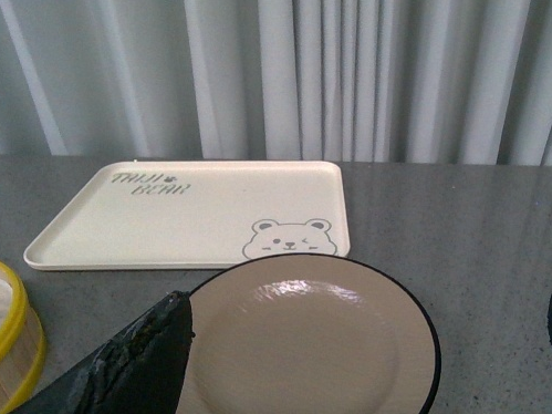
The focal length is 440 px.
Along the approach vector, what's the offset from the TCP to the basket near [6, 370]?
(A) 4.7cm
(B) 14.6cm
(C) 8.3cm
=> (B)
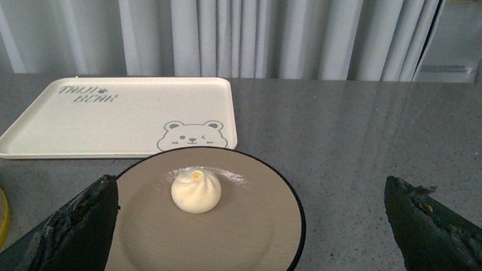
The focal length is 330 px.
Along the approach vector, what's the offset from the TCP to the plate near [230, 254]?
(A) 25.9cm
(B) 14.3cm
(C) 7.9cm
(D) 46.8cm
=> (B)
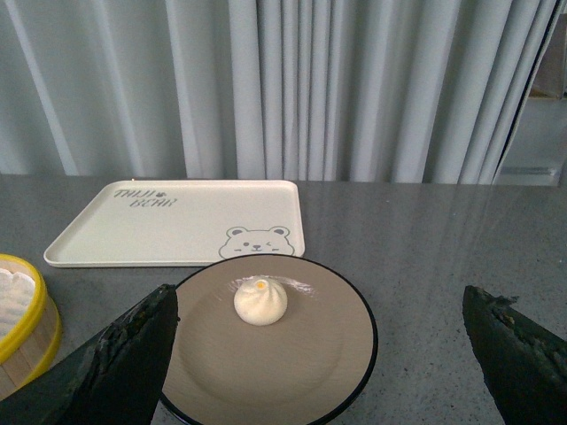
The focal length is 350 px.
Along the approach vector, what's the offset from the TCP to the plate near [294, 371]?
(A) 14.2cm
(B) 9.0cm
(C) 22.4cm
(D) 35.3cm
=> (A)
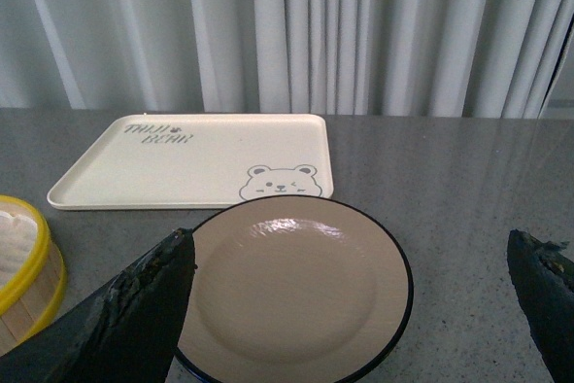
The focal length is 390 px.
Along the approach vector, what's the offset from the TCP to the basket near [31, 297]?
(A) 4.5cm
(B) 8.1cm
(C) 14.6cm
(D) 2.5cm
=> (C)
